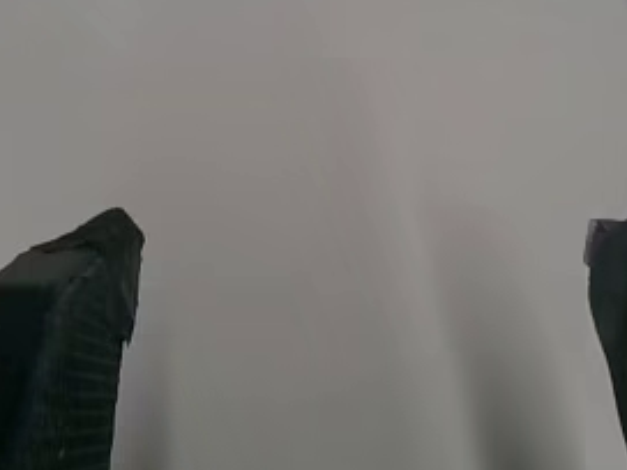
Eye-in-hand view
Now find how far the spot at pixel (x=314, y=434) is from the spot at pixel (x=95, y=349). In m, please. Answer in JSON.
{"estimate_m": 0.075}
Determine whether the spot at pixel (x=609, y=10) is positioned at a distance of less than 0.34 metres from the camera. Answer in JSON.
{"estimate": true}
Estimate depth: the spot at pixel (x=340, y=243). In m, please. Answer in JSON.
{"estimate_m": 0.174}
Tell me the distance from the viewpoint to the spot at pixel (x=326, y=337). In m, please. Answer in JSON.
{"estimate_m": 0.163}
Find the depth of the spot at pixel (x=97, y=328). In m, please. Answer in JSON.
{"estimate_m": 0.086}
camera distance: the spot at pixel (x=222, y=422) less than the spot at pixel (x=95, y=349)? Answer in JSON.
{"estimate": false}
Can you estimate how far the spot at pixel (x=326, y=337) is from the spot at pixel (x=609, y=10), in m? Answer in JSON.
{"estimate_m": 0.104}
